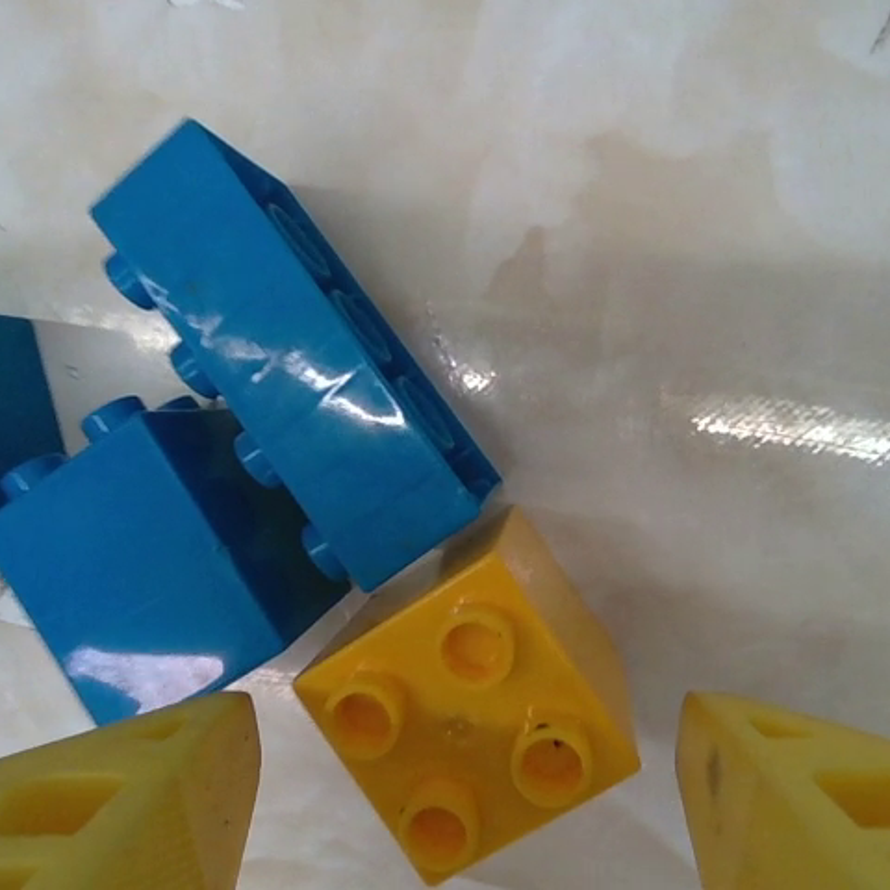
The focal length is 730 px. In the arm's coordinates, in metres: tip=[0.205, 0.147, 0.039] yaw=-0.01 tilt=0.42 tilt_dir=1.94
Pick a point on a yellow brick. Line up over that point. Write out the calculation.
Yellow brick: at (466, 727)
Where the gripper would land: (468, 728)
Error right in the picture ≈ 0.001 m
Error up in the picture ≈ 0.004 m
Picture right, in the arm's axes = (cos(yaw), sin(yaw)) = (cos(-0.01), sin(-0.01)) = (1.000, -0.010)
Picture up, in the arm's axes = (-sin(yaw), cos(yaw)) = (0.010, 1.000)
Move = error right * picture right + error up * picture up = 0.001 * (1.000, -0.010) + 0.004 * (0.010, 1.000) = (0.001, 0.004) m
Target = tip + move = (0.205, 0.147) + (0.001, 0.004) = (0.206, 0.151) m
Length of the move = sqrt(0.001^2 + 0.004^2) = 0.004 m
Lined up already (within 0.02 m)? 0.004 < 0.02, so yes
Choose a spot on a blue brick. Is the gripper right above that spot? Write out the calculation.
Blue brick: at (301, 397)
Where the gripper would land: (468, 728)
Error right in the picture ≈ -0.022 m
Error up in the picture ≈ 0.043 m
Picture right, in the arm's axes = (cos(yaw), sin(yaw)) = (cos(-0.01), sin(-0.01)) = (1.000, -0.010)
Picture up, in the arm's axes = (-sin(yaw), cos(yaw)) = (0.010, 1.000)
Move = error right * picture right + error up * picture up = -0.022 * (1.000, -0.010) + 0.043 * (0.010, 1.000) = (-0.022, 0.043) m
Target = tip + move = (0.205, 0.147) + (-0.022, 0.043) = (0.183, 0.190) m
Length of the move = sqrt((-0.022)^2 + 0.043^2) = 0.048 m
Lined up (within 0.02 m)? 0.048 >= 0.02, so no
